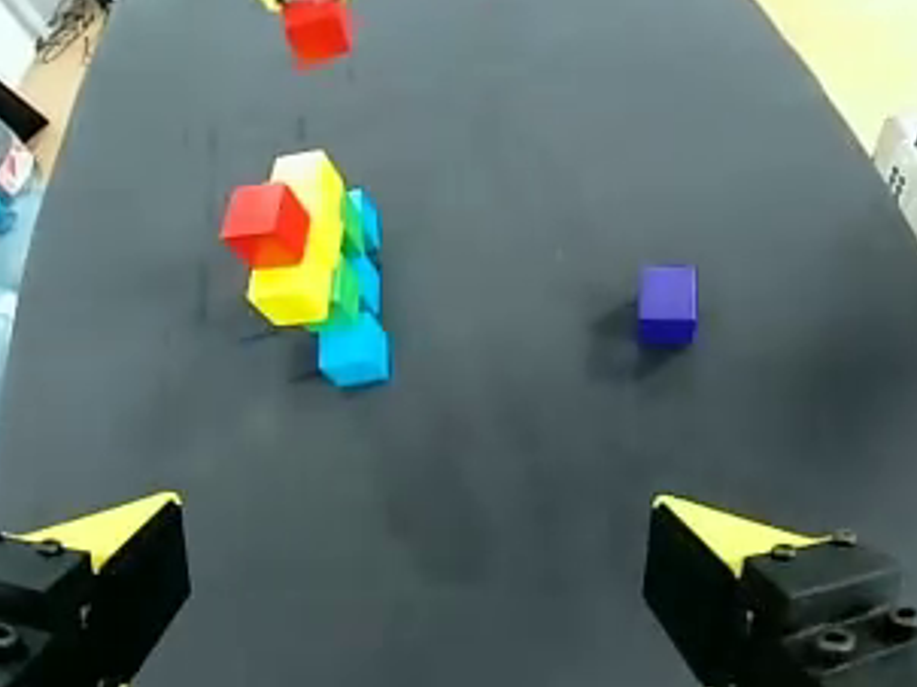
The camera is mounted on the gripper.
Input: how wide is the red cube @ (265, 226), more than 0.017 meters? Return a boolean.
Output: true
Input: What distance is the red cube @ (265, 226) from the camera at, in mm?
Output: That's 291 millimeters.
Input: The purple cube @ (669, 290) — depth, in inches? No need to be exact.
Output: Roughly 12 inches.
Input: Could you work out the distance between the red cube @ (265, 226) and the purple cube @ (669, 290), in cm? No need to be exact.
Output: Approximately 20 centimeters.
